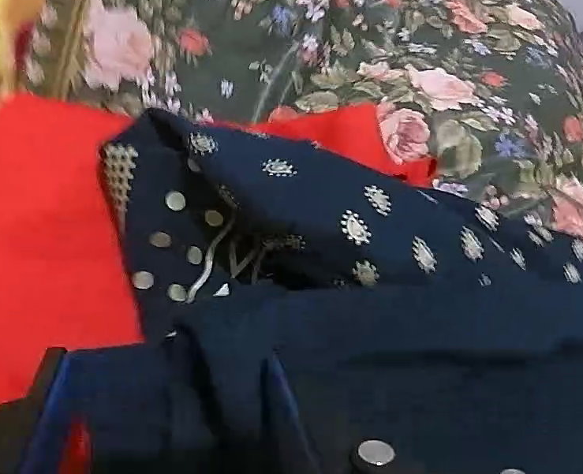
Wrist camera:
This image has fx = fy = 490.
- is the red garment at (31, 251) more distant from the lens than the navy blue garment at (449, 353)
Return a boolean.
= True
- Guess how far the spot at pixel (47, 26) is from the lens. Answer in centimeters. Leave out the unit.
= 24.1
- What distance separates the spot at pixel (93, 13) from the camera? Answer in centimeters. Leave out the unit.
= 25.4
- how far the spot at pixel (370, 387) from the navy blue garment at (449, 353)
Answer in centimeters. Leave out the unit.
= 2.8
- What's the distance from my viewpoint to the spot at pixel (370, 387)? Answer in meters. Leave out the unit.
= 0.137
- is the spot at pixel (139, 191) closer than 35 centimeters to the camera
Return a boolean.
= True
